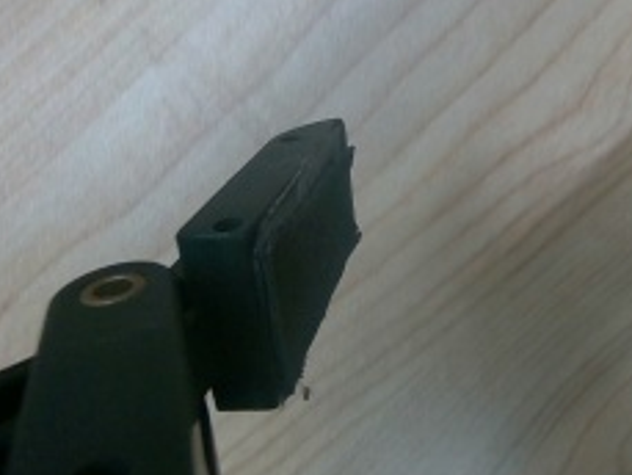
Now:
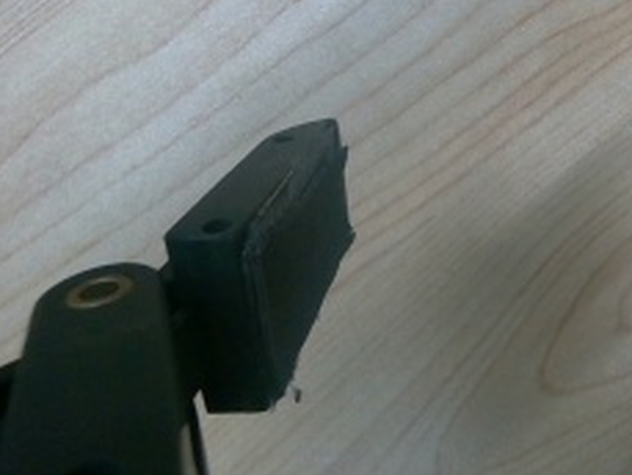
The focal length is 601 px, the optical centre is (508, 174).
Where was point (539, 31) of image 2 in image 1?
[520, 170]
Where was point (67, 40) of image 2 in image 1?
[38, 206]
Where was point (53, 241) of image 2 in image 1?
hidden
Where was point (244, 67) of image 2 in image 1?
hidden
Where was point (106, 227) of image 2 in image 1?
hidden
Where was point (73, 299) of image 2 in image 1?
on the gripper
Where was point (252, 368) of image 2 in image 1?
on the gripper
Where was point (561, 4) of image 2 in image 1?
[542, 138]
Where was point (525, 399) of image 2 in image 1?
out of view
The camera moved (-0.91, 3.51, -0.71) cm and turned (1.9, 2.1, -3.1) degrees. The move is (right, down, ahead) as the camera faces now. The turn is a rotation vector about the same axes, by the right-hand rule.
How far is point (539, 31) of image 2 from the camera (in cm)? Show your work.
In image 1: (520, 170)
Lens distortion: small
Corrected for the turn = (520, 170) rotated by (-1.9, -2.1, 3.1) degrees = (498, 190)
Disparity in y = 190 - 31 = 159 px
Pixels from centre = 190 - 174 = 16 px
Depth = (focal length * move down - pixels from centre * move ahead) / disparity = (601 * 3.51 - 16 * (-0.71)) / 159 = (2109.51 - (-11.36)) / 159 = 2120.87 / 159 = 13.3 cm
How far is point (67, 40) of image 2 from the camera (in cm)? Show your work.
In image 1: (38, 206)
Lens distortion: small
Corrected for the turn = (38, 206) rotated by (-1.9, -2.1, 3.1) degrees = (-1, 200)
Disparity in y = 200 - 40 = 160 px
Pixels from centre = 200 - 174 = 26 px
Depth = (focal length * move down - pixels from centre * move ahead) / disparity = (601 * 3.51 - 26 * (-0.71)) / 160 = (2109.51 - (-18.46)) / 160 = 2127.97 / 160 = 13.3 cm
